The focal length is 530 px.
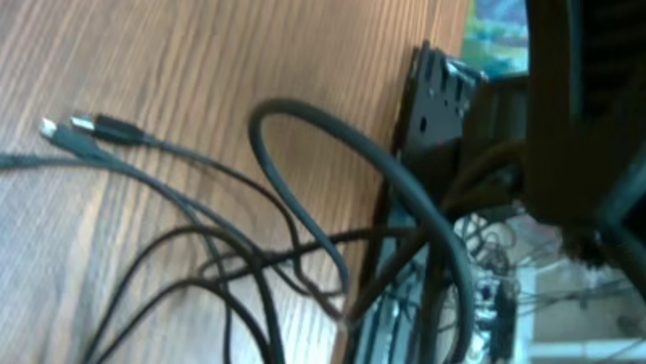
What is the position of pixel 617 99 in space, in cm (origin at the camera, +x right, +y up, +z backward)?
(4.3, 1.2, -7.4)

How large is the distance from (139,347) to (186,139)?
0.143m

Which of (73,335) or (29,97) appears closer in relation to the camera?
(73,335)

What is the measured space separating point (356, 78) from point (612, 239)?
0.417m

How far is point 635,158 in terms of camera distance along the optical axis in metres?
0.069

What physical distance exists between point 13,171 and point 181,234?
10.1cm

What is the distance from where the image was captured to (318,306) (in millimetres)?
399

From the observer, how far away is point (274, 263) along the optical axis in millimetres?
391

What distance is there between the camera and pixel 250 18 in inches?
17.09

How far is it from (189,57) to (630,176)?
36.8 cm

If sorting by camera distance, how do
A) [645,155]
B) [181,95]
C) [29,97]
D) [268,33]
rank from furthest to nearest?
[268,33] > [181,95] > [29,97] > [645,155]

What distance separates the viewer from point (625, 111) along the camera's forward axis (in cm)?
7.2

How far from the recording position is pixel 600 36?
3.29 inches

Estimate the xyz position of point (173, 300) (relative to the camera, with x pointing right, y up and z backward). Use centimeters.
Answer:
(-9.7, -7.8, -34.8)

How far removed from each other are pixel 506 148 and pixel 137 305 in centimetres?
25.1

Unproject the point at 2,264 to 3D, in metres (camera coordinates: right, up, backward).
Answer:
(-0.178, -0.047, -0.307)

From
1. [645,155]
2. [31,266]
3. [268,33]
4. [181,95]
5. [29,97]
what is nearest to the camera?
[645,155]

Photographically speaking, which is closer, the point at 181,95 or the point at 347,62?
the point at 181,95

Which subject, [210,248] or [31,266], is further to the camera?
[210,248]

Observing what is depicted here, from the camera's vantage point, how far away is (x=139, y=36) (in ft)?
1.258

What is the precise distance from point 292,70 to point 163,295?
206 millimetres

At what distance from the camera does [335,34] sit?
1.560 ft

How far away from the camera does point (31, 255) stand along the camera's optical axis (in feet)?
1.035
